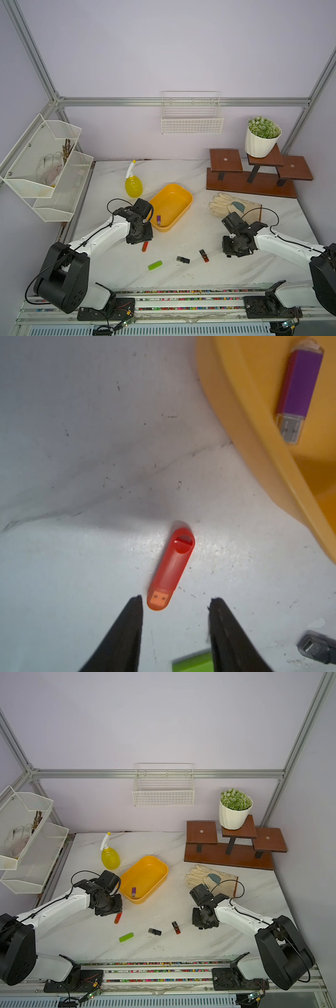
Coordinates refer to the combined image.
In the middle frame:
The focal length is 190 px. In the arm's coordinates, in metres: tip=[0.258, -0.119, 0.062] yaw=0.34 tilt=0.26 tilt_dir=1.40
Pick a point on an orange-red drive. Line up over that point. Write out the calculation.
Orange-red drive: pixel (171, 565)
Where the gripper would land: (172, 564)
Gap right in the image ≈ 0.000 m
Gap up in the image ≈ -0.001 m
Image right, in the arm's axes = (cos(yaw), sin(yaw)) = (cos(0.34), sin(0.34)) = (0.943, 0.333)
Image up, in the arm's axes = (-sin(yaw), cos(yaw)) = (-0.333, 0.943)
Move = gap right × image right + gap up × image up = 0.000 × (0.943, 0.333) + (-0.001) × (-0.333, 0.943) = (0.000, -0.001) m
New position = tip + move = (0.258, -0.119) + (0.000, -0.001) = (0.258, -0.120) m
Distance to move = √(0.000² + (-0.001)²) = 0.001 m
Lined up before the move (within 0.02 m)? 0.001 < 0.02, so yes
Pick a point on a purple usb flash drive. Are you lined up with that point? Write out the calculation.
Purple usb flash drive: pixel (298, 385)
Where the gripper would land: (172, 564)
Gap right in the image ≈ 0.072 m
Gap up in the image ≈ 0.105 m
Image right, in the arm's axes = (cos(yaw), sin(yaw)) = (cos(0.34), sin(0.34)) = (0.943, 0.333)
Image up, in the arm's axes = (-sin(yaw), cos(yaw)) = (-0.333, 0.943)
Move = gap right × image right + gap up × image up = 0.072 × (0.943, 0.333) + 0.105 × (-0.333, 0.943) = (0.033, 0.123) m
New position = tip + move = (0.258, -0.119) + (0.033, 0.123) = (0.291, 0.004) m
Distance to move = √(0.033² + 0.123²) = 0.127 m
Lined up (within 0.02 m)? 0.127 ≥ 0.02, so no
